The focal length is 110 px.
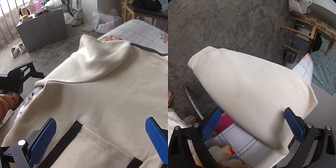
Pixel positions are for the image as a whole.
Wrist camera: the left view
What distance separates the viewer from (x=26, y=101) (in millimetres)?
205

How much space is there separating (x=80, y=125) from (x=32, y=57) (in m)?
1.224

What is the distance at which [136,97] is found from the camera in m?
0.170

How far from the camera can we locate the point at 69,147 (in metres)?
0.137

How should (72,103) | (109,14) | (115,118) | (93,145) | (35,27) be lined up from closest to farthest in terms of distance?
(93,145) < (115,118) < (72,103) < (35,27) < (109,14)

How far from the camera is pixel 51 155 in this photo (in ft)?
0.434

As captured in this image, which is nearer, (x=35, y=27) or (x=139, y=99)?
(x=139, y=99)

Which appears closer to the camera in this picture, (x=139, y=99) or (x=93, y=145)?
(x=93, y=145)

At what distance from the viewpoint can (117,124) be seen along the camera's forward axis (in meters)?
0.148

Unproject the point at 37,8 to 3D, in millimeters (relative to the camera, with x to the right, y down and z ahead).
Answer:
(-614, -930, 1041)

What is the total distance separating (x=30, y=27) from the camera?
984 millimetres

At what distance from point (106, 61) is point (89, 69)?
0.138ft

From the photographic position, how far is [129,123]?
146 mm

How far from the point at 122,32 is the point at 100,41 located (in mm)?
108

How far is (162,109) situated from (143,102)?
0.120 ft

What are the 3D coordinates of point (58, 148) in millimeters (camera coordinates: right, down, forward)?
(-41, 93, 138)

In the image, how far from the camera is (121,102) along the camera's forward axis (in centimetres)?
17.0

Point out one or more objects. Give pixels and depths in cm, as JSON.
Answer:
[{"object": "grey cabinet", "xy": [43, 25], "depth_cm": 102.5}, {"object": "cream jacket", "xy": [116, 96], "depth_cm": 17.7}, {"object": "bed", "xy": [143, 34], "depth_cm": 30.7}]
